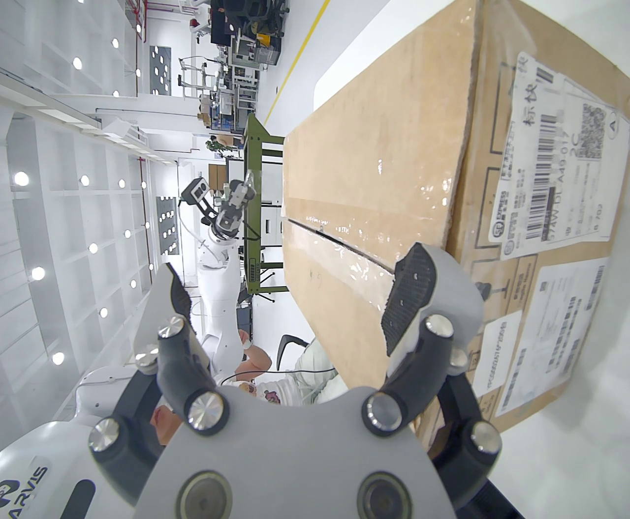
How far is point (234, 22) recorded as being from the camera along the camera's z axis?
3.05 meters

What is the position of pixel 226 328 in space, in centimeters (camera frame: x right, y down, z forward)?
(-22.1, 22.1, 66.0)

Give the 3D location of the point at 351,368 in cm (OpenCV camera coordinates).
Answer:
(3.7, 9.6, 18.8)

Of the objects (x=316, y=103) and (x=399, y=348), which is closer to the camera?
(x=399, y=348)

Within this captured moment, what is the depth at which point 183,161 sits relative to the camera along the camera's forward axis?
6.09m

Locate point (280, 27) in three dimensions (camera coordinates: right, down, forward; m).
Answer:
(-0.341, -3.172, 3.162)

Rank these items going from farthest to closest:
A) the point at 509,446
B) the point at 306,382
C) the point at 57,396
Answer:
the point at 57,396
the point at 306,382
the point at 509,446

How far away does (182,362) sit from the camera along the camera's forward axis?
69mm

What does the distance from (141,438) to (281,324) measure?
3.70 meters

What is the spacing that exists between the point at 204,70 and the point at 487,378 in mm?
6485

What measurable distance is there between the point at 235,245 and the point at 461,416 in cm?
60.4

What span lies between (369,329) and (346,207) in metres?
0.09

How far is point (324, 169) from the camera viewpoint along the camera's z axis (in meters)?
0.21

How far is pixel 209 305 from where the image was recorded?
0.65 m

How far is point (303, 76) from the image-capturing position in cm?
251.0

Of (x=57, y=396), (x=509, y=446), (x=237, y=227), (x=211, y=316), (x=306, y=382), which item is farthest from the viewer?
(x=57, y=396)

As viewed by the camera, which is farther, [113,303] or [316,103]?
[113,303]

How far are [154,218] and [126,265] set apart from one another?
140.5 cm

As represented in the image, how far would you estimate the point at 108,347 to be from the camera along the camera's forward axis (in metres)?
5.03

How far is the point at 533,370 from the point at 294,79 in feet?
11.39

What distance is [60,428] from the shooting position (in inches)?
11.69

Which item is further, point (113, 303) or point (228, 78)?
point (113, 303)

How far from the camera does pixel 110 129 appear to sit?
4841 mm
